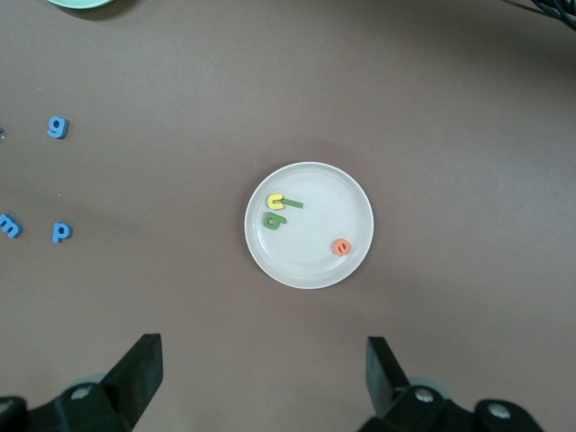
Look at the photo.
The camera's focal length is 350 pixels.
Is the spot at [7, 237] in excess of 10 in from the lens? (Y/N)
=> Y.
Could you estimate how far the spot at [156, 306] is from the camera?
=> 23.2 in.
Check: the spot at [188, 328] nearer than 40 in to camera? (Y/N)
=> Y.
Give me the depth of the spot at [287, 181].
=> 21.3 in.
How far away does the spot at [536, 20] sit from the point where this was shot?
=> 19.9 in.
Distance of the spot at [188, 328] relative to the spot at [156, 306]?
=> 2.6 in.
